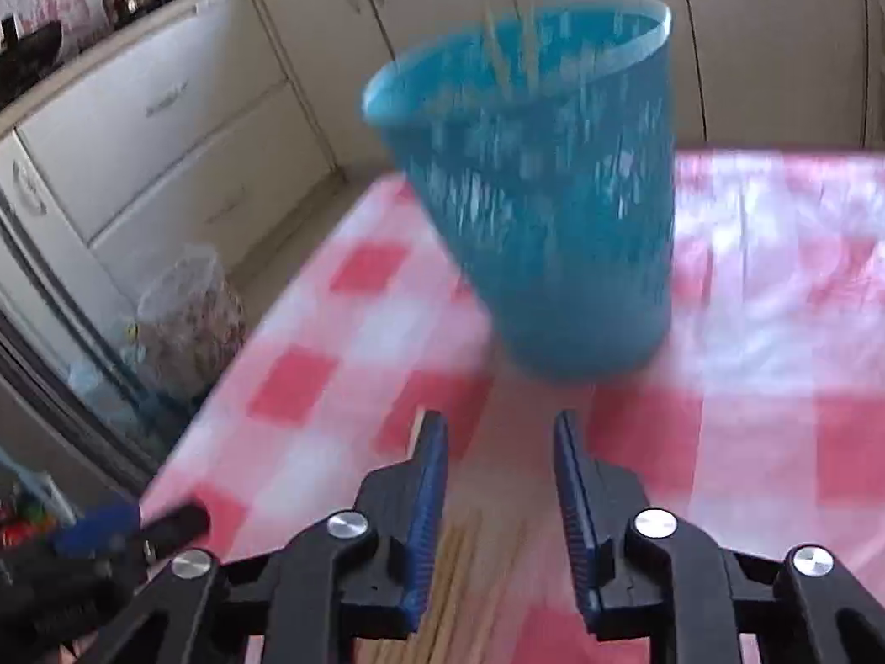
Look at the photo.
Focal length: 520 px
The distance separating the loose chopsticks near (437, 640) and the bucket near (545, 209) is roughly 178 mm.
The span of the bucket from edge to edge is 109 mm.
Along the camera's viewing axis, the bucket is 184 mm out.
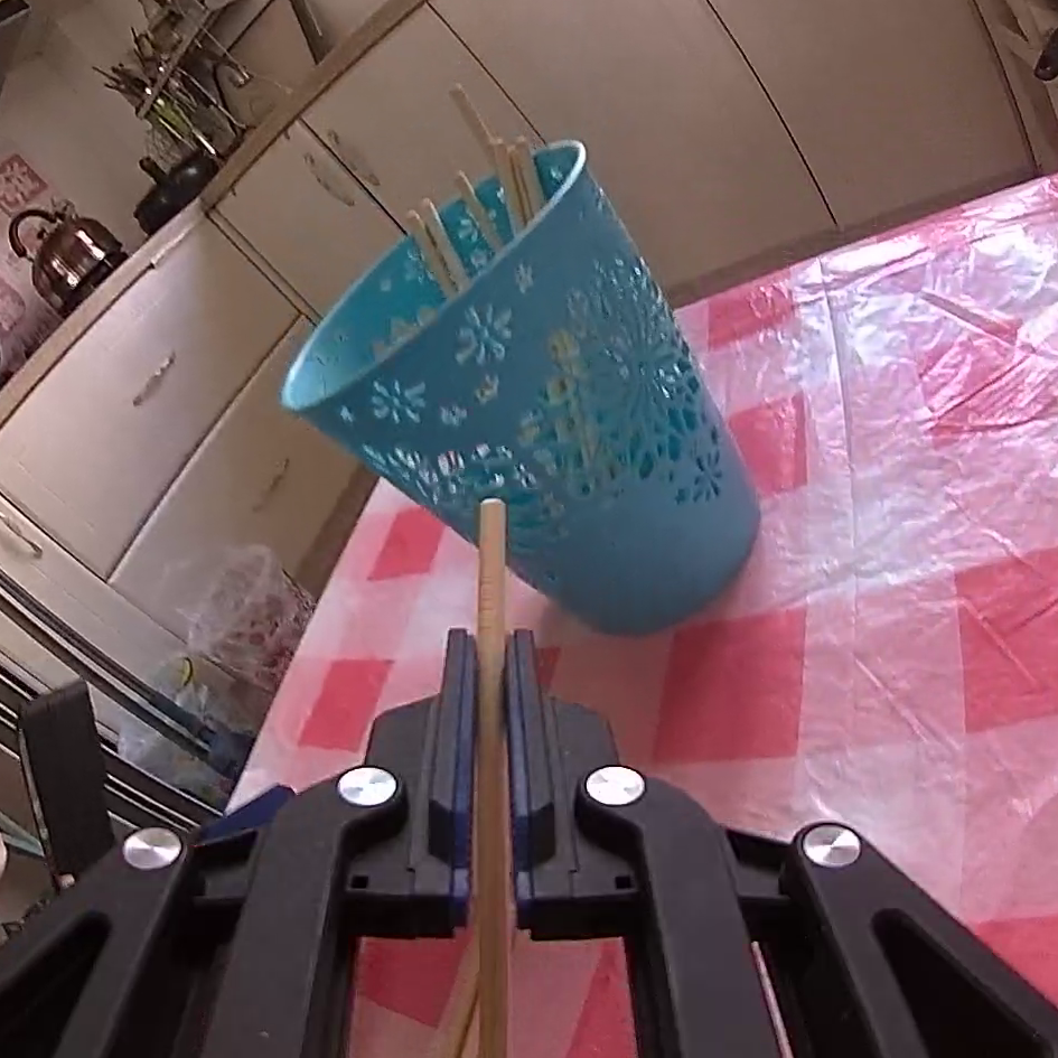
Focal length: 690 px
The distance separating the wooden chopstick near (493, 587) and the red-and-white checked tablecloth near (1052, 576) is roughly 176 mm.
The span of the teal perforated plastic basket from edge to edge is 110 mm.
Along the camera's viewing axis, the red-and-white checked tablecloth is 161 mm out.
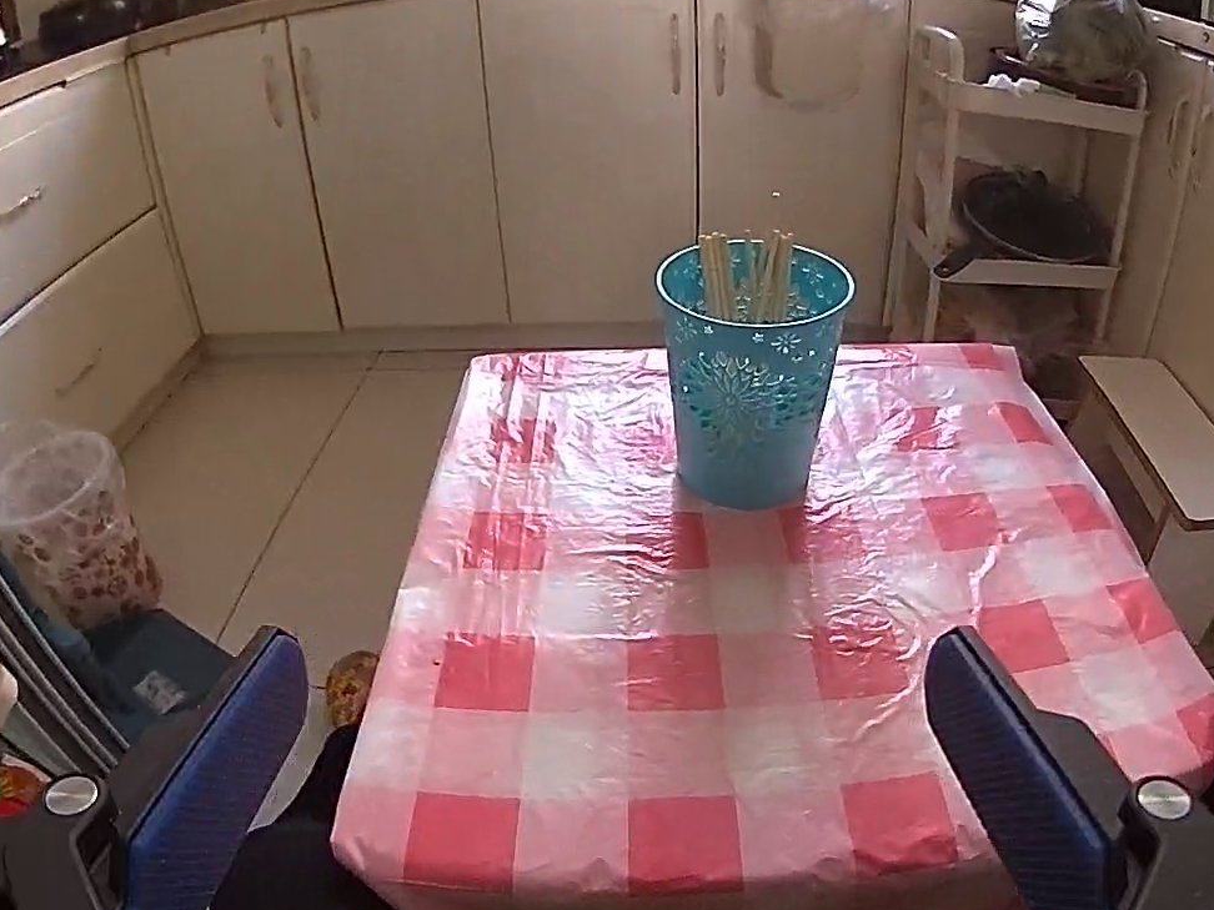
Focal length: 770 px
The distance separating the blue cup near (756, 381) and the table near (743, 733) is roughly 213 mm.
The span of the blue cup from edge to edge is 108 mm.
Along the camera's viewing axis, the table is 392 mm out.
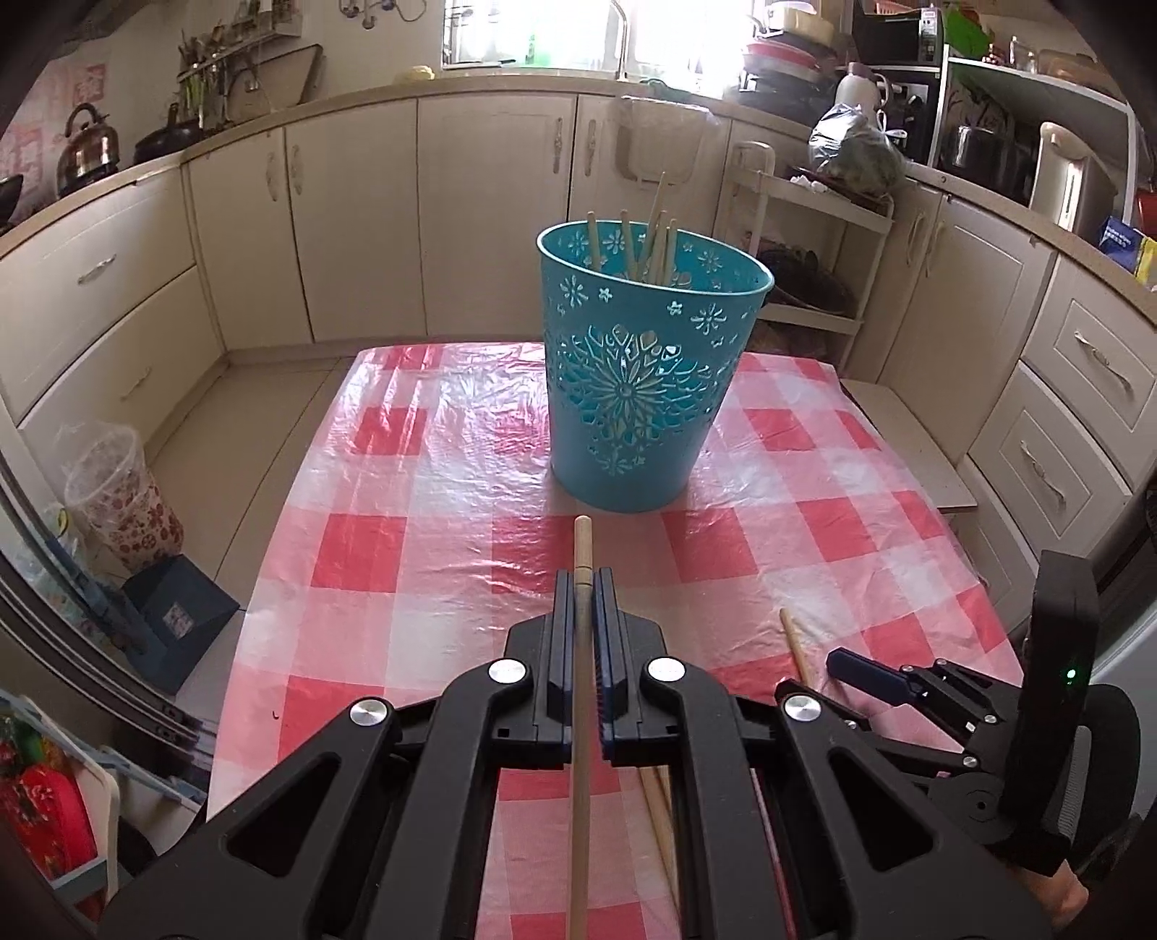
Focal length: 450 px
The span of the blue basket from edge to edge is 107 mm.
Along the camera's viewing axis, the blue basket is 217 mm out.
